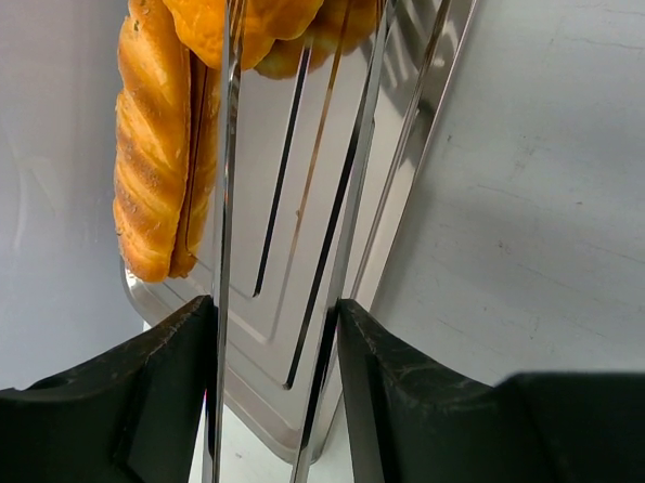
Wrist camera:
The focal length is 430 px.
How far does the silver metal tray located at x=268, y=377 sit to either side of the jaws?
Answer: left 1.0 centimetres
if the hand moves 7 centimetres straight ahead, does it still fall short of the silver metal tray
Answer yes or no.
Answer: no
